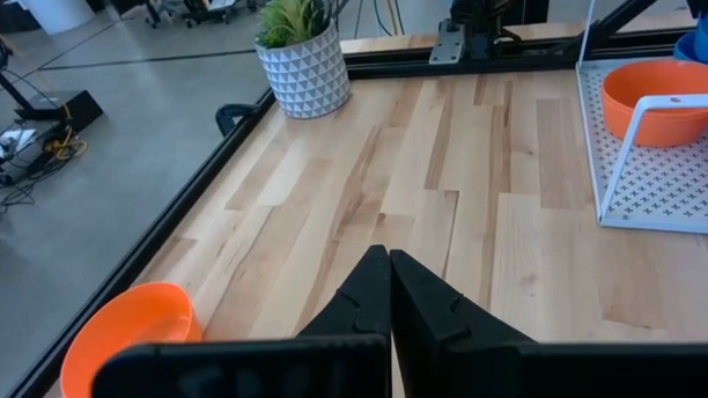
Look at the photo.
distance to point <17, 139> minus distance to point <494, 157> (m)	2.1
point <134, 160> compared to point <413, 109>, nearer	point <413, 109>
greater camera distance (point <234, 162>, point <5, 167>)	point <5, 167>
depth to point <34, 213> (m)	2.2
